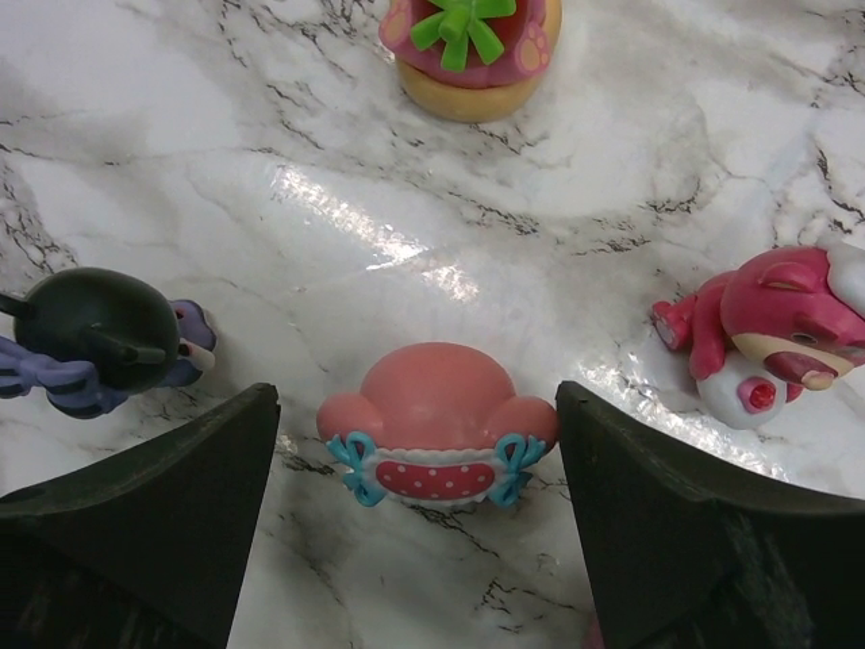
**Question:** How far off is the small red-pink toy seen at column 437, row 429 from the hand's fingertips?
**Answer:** around 3.6 centimeters

